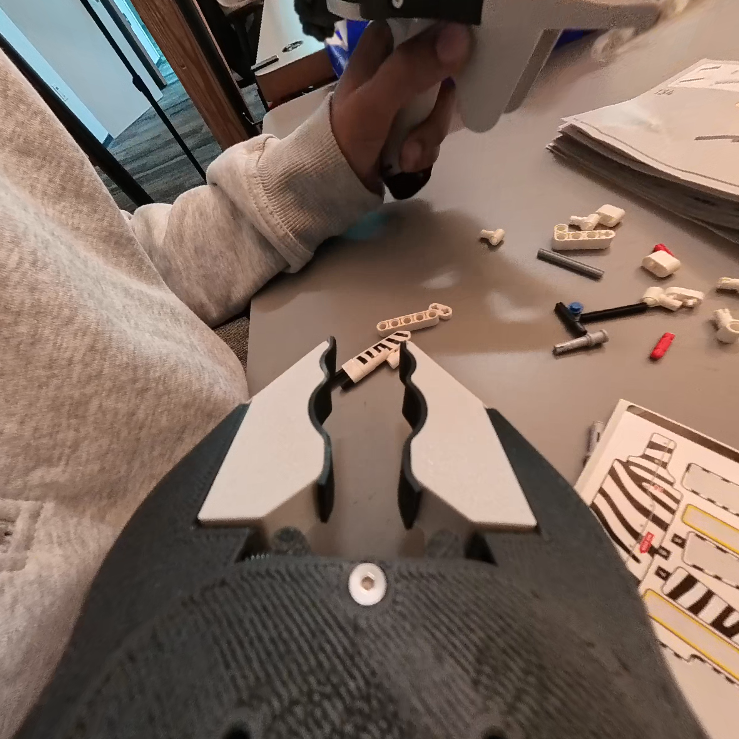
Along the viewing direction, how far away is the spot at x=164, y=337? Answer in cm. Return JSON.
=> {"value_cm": 18.2}
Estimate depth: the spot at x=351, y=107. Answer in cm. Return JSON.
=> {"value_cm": 18.5}
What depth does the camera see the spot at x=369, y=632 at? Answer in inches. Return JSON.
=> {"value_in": 1.8}
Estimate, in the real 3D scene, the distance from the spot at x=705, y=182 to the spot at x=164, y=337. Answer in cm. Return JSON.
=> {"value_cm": 31.7}
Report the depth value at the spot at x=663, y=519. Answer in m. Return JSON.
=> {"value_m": 0.121}
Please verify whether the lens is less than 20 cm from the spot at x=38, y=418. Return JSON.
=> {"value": true}
